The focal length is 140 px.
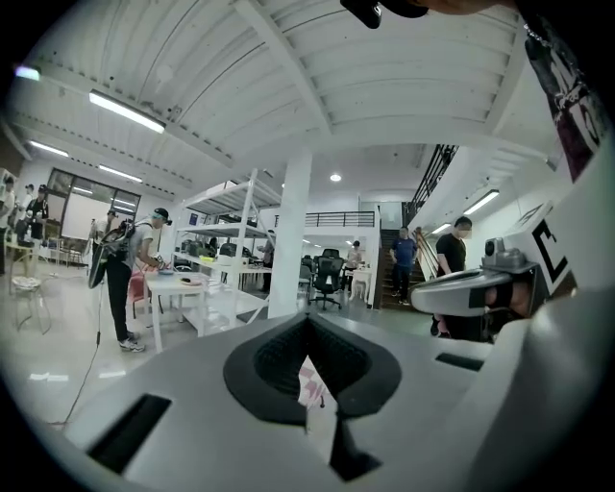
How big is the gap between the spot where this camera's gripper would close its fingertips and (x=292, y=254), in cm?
144.3

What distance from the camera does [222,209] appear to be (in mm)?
2136

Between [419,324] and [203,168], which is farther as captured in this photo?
[203,168]

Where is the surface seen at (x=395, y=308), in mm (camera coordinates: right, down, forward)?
(1891, 1375, 2656)

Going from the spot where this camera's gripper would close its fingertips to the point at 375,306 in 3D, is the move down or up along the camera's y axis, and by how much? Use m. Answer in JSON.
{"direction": "down", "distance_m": 1.225}

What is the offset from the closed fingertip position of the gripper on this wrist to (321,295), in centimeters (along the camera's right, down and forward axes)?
(34.5, 114.2, 316.0)

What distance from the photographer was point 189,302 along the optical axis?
2.061 m

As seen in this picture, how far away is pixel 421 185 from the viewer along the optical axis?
3783 mm

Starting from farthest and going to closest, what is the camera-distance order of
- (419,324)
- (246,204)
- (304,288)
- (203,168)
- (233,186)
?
(304,288) → (203,168) → (419,324) → (233,186) → (246,204)

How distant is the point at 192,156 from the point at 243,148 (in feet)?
3.911

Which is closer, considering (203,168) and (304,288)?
(203,168)

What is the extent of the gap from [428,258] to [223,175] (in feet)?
17.761

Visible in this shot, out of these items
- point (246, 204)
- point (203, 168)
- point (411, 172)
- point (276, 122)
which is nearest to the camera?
point (246, 204)

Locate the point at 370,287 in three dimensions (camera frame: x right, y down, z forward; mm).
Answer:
(1393, 947, 2939)

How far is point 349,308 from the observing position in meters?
2.719

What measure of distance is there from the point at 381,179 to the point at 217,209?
6504 mm

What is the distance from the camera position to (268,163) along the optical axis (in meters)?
2.036

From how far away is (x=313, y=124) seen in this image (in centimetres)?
157.6

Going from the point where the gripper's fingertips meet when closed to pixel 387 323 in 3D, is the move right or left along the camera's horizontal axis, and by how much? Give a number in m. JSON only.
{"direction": "right", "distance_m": 1.334}

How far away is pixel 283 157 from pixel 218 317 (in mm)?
2547

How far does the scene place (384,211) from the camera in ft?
20.615

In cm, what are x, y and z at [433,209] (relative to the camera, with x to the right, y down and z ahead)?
(321.3, -86.8, 292.1)

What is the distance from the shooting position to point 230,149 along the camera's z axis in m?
2.099

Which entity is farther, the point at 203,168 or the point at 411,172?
the point at 411,172

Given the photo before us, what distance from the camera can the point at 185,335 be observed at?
4.471 ft

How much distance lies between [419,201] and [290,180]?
4.900m

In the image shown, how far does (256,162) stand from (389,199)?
20.932 feet
